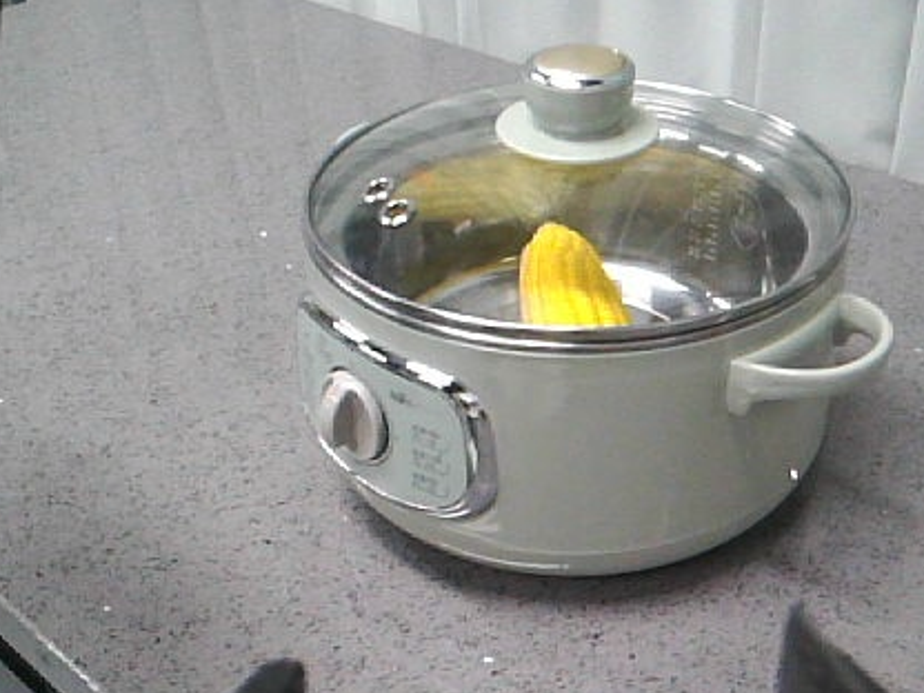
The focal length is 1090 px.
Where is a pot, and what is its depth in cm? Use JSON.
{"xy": [536, 447], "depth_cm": 41.4}
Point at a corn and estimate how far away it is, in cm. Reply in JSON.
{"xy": [565, 285], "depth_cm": 50.7}
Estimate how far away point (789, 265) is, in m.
0.468
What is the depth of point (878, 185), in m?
0.784
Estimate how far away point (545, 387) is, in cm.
39.9
